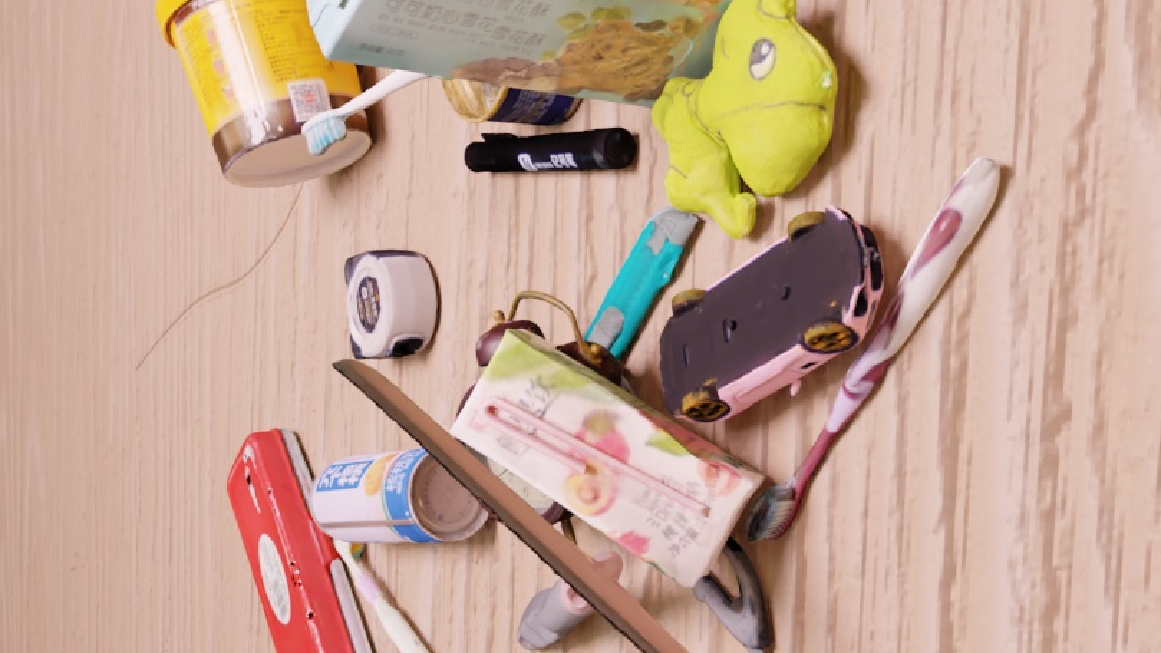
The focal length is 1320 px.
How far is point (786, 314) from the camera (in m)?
0.50
